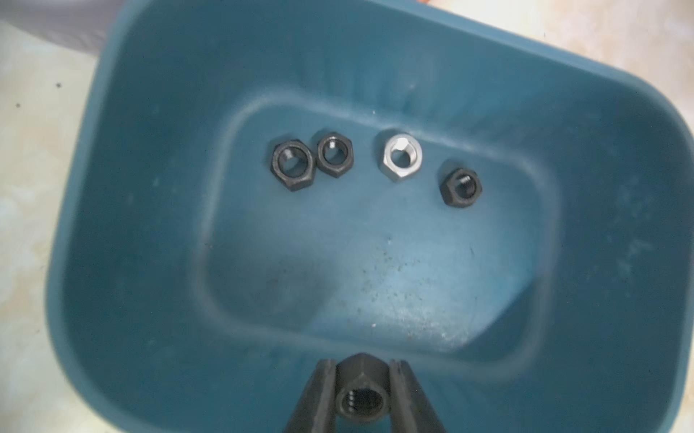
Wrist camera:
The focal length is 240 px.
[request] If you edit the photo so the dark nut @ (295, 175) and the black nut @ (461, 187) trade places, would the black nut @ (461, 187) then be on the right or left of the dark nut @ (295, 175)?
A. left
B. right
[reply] A. left
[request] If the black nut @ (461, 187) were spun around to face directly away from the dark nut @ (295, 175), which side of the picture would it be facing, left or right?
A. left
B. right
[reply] B. right
